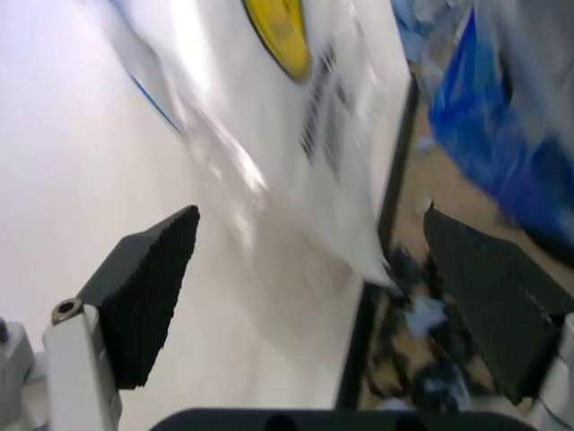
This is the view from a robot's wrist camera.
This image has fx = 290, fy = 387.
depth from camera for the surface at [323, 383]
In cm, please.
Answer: 37.0 cm.
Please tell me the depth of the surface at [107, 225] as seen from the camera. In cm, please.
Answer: 20.0 cm.
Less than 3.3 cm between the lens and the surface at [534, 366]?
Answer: No.
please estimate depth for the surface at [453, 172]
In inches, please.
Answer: 22.9 in.
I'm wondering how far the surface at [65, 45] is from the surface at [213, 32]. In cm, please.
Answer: 9.6 cm.
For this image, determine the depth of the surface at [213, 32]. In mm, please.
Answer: 194 mm.
